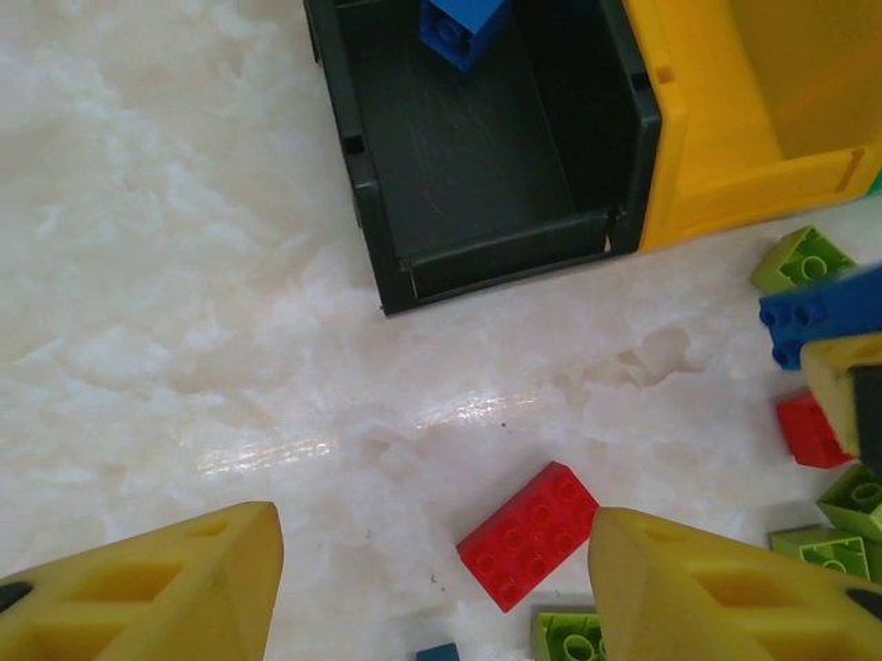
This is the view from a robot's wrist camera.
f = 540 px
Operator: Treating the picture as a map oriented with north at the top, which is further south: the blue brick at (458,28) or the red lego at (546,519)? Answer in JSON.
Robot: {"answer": "the red lego"}
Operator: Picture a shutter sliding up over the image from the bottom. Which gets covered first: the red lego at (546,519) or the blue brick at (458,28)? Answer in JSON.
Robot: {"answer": "the red lego"}
